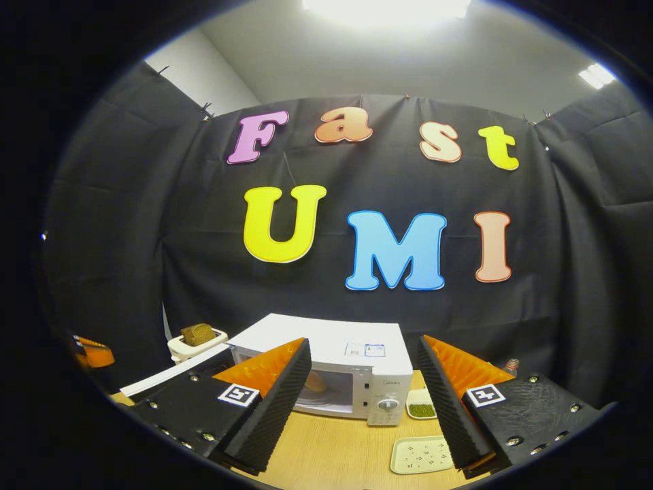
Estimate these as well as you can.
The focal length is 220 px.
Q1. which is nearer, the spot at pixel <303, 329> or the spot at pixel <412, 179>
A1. The spot at pixel <303, 329>

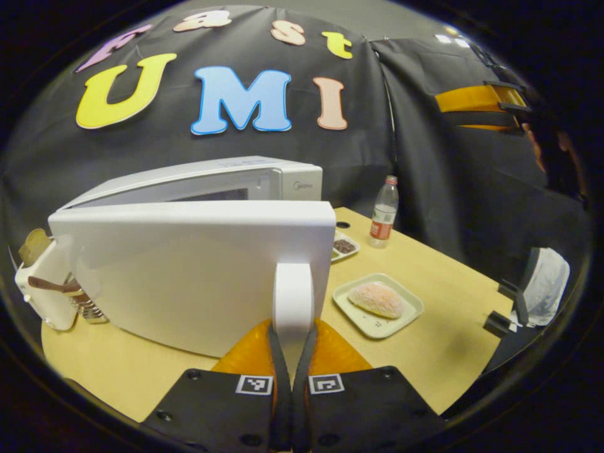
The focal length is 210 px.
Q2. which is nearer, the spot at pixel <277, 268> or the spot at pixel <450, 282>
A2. The spot at pixel <277, 268>

